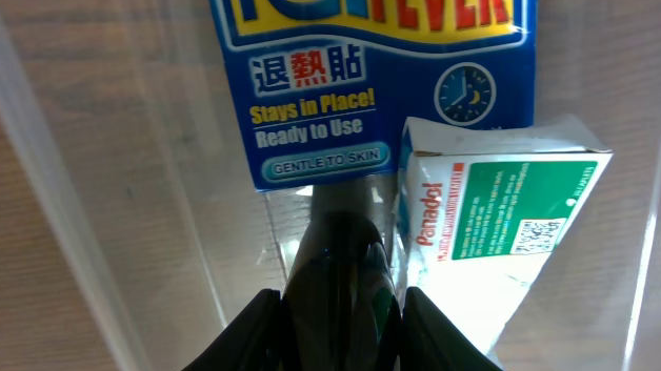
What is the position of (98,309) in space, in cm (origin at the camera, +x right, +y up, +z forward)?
(-12.5, -6.7, 18.2)

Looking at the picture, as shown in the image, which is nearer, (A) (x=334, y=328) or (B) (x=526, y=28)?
(A) (x=334, y=328)

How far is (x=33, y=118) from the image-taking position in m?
0.150

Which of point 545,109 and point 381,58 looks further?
point 545,109

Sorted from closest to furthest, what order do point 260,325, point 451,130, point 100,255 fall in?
point 260,325, point 451,130, point 100,255

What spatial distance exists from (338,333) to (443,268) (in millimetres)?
50

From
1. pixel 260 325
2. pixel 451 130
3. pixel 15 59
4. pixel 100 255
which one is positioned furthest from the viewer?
pixel 100 255

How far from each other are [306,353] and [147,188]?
0.121 m

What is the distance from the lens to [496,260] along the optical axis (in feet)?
0.359

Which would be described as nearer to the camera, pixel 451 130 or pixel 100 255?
pixel 451 130

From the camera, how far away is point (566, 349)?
0.190 metres

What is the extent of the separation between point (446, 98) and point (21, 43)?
171mm

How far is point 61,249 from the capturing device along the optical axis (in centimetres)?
17.1

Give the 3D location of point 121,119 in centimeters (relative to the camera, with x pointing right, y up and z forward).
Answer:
(-9.2, 2.9, 15.0)

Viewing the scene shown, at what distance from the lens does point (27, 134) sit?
0.152 metres

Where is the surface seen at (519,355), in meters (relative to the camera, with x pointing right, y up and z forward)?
(0.107, -0.097, 0.191)

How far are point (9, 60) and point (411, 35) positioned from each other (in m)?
0.163

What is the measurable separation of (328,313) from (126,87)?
130 millimetres

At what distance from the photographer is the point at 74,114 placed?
149 millimetres

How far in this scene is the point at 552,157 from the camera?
89mm

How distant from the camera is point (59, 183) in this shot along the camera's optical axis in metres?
0.159

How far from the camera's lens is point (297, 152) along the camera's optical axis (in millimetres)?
120

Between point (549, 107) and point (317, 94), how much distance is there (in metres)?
0.106
